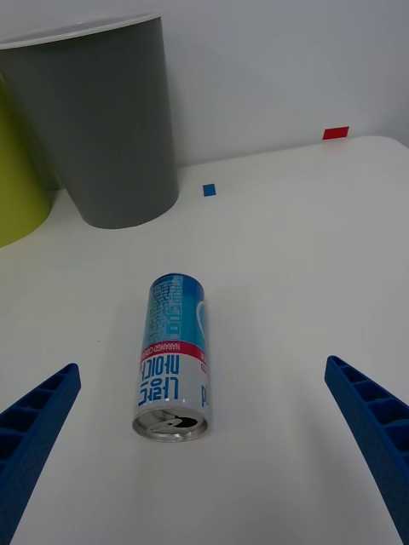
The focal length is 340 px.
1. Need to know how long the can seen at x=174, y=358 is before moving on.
0.136 m
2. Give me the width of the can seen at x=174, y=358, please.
0.050 m
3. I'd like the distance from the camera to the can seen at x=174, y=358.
0.239 m
